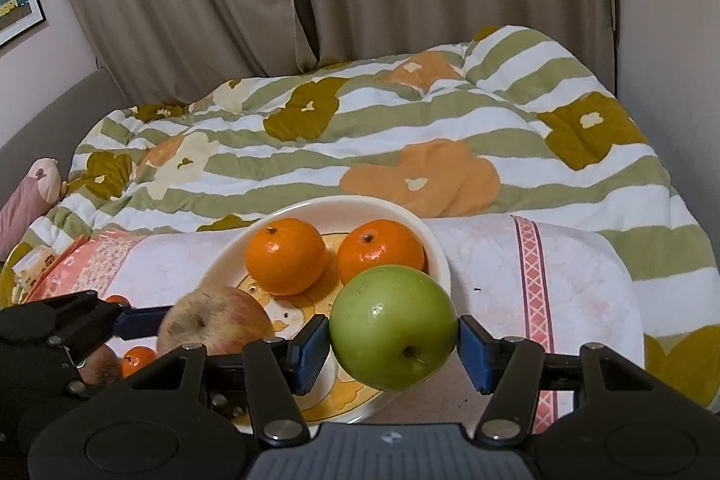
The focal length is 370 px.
Judging by the image, how wide do you think the green apple seen at column 394, row 324 is? In millimeters, please. 45 mm.
Not the length, the width: how wide is the small orange seen at column 286, row 254? In millimeters, please. 59 mm.
What's the as-the-crow-flies distance from the red apple seen at column 220, row 317 to the small orange seen at column 286, row 254? In millimeters, please. 85 mm.
What's nearer the camera in this picture, the green apple seen at column 394, row 324 or the red apple seen at column 220, row 317? The green apple.
